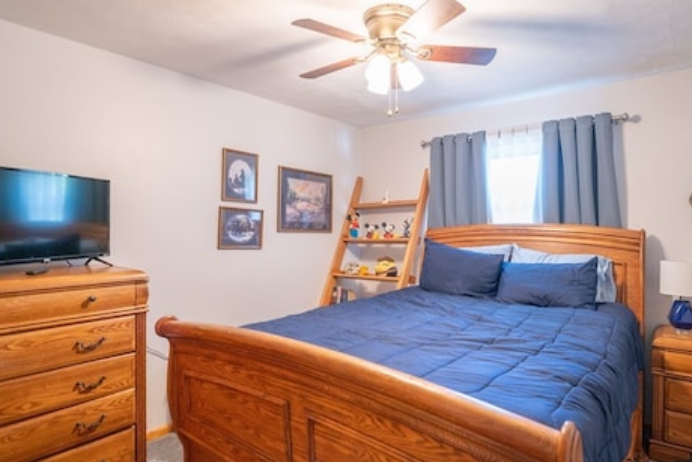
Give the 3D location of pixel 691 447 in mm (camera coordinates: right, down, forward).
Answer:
(1932, 1209, 2140)

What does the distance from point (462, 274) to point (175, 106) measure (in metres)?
2.32

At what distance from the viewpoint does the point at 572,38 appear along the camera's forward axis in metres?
2.15

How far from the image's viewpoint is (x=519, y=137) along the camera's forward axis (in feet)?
10.6

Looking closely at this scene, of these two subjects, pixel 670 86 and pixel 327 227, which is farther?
pixel 327 227

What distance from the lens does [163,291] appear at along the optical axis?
279 cm

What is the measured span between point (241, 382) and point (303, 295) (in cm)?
221

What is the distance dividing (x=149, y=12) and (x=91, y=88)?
713 mm

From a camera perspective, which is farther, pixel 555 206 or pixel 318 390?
pixel 555 206

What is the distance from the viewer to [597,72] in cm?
263

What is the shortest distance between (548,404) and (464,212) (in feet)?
8.06

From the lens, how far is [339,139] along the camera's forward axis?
4.03 m

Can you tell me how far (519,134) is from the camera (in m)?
3.22

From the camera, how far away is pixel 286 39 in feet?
7.50

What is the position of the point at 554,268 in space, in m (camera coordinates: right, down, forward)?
(1.35, 0.24, 2.51)

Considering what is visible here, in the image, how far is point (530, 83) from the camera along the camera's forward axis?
2862 millimetres

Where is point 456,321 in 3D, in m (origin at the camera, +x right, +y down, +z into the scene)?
(0.60, 0.48, 2.13)

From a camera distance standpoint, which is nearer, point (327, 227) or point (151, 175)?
point (151, 175)

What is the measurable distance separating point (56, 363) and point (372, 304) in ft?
5.27

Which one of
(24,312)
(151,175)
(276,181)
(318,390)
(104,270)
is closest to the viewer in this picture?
(318,390)

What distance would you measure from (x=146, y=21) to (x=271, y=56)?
2.25 ft

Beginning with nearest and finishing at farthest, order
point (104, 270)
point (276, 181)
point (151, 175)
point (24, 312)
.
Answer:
point (24, 312) < point (104, 270) < point (151, 175) < point (276, 181)

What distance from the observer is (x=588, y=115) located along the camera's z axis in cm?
288
